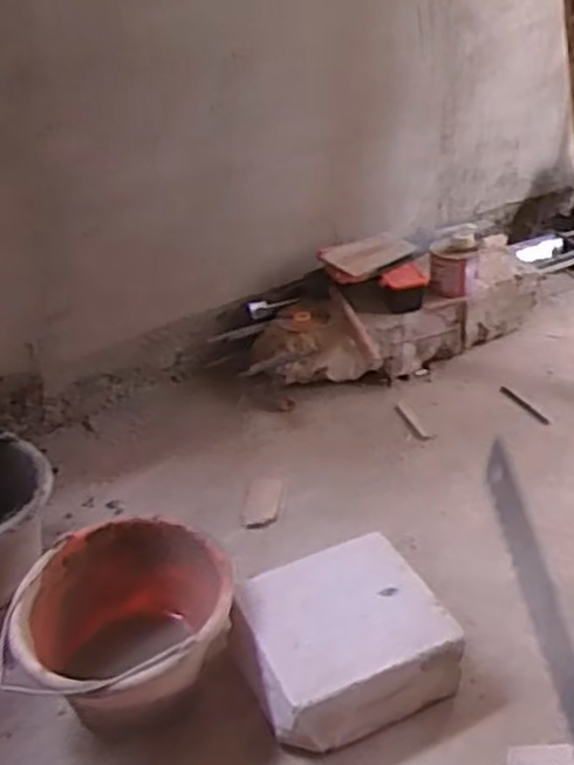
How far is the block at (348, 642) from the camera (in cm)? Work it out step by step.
Edge pixels: (256, 696), (444, 606)
Actual size: about 25.8 cm
Apparent size = sqrt((444 - 256)^2 + (696 - 606)^2) = 208 px
Focal length: about 800 px
Distance = focal length * actual size / apparent size = 800 * 25.8 / 208 = 99.2 cm
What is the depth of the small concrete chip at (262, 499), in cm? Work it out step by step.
Edge pixels: (262, 477), (262, 527)
Actual size: about 8.0 cm
Apparent size = 527 - 477 = 50 px
Distance = focal length * actual size / apparent size = 800 * 8.0 / 50 = 128.0 cm
